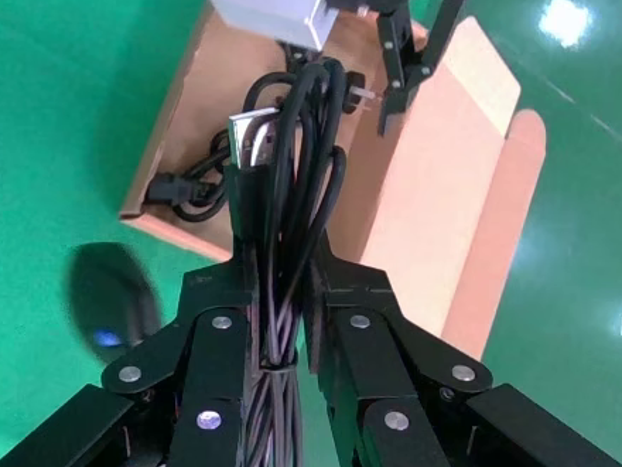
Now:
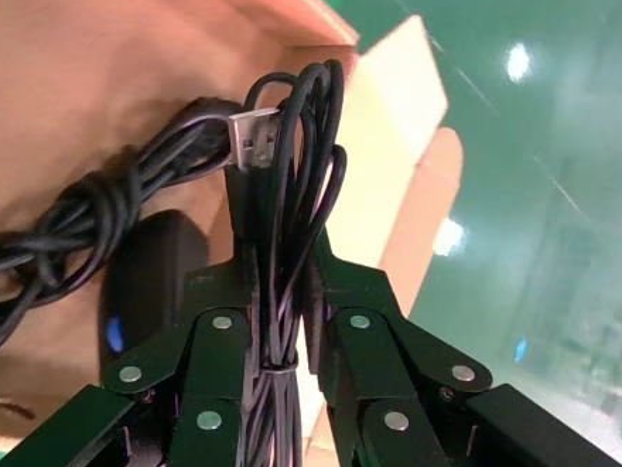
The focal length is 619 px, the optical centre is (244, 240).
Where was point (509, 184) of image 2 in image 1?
[601, 164]
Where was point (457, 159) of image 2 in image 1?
[541, 132]
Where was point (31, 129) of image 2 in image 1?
[234, 89]
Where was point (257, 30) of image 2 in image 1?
[368, 37]
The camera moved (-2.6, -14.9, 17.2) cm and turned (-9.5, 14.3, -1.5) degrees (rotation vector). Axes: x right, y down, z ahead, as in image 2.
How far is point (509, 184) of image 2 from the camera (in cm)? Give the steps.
Same point in image 1: (601, 164)
Lens distortion: small
With the camera's turn undone = (601, 164) rotated by (9.5, -14.3, 1.5) degrees = (428, 77)
Shift in y = 77 - 184 = -107 px
Pixels from centre = 77 - 240 = -163 px
Depth = (focal length · move down - pixels from centre · move ahead) / shift = (619 · (-14.9) - (-163) · 17.2) / (-107) = (-9223.1 - (-2803.6)) / (-107) = -6419.5 / (-107) = 60.0 cm
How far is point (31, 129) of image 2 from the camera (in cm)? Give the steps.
Same point in image 1: (234, 89)
Lens distortion: small
With the camera's turn undone = (234, 89) rotated by (9.5, -14.3, 1.5) degrees = (76, -36)
Shift in y = -36 - 129 = -165 px
Pixels from centre = -36 - 240 = -276 px
Depth = (focal length · move down - pixels from centre · move ahead) / shift = (619 · (-14.9) - (-276) · 17.2) / (-165) = (-9223.1 - (-4747.2)) / (-165) = -4475.9 / (-165) = 27.1 cm
